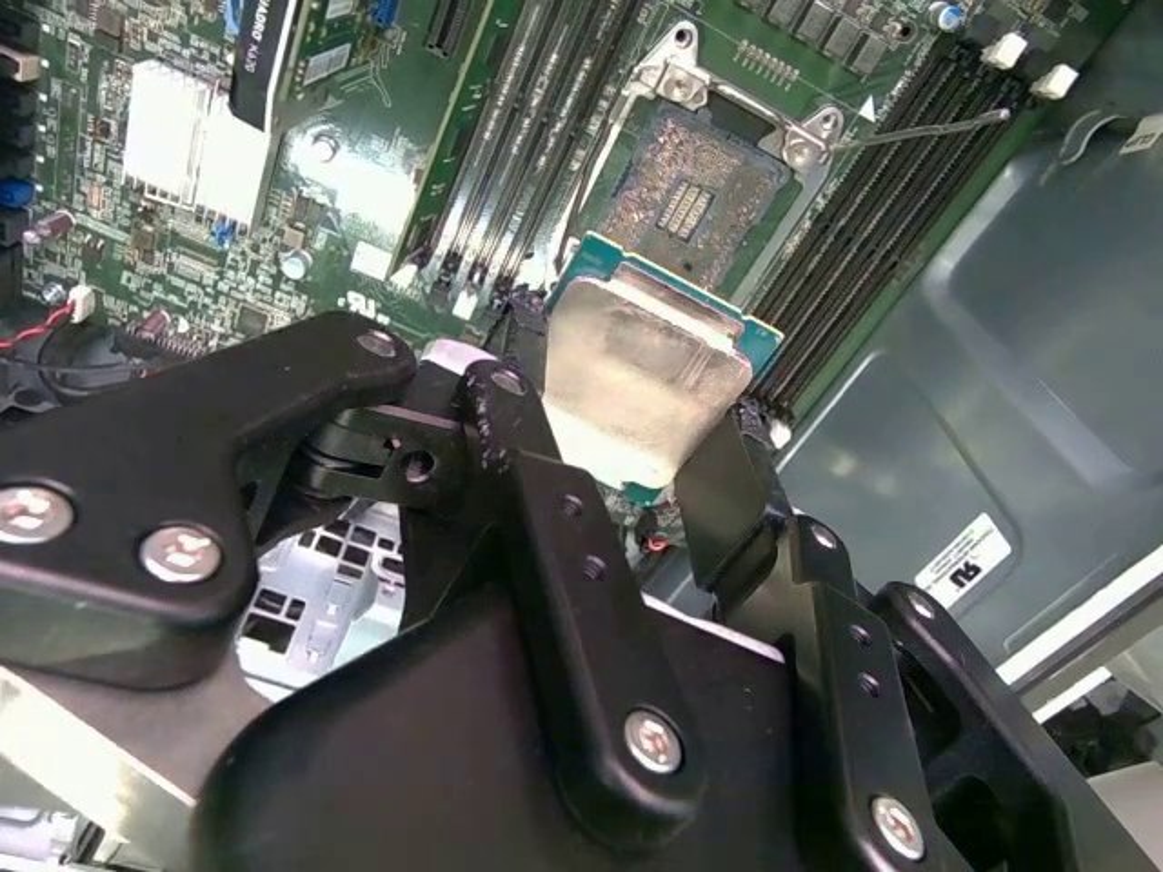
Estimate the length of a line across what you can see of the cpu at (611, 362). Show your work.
Physical span ≈ 4.0 cm
Edge pixels: (549, 328), (717, 421)
Span in the image = sqrt((717 - 549)^2 + (421 - 328)^2) = 192 px
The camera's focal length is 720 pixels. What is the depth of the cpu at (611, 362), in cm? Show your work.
Distance from the camera = focal length * physical span / span in the image = 720 * 4.0 / 192 = 15.0 cm
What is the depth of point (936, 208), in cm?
25.0
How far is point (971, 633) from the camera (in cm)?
18.9
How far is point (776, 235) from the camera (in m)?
0.258
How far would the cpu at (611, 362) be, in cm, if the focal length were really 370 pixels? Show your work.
Distance from the camera = focal length * physical span / span in the image = 370 * 4.0 / 192 = 7.7 cm
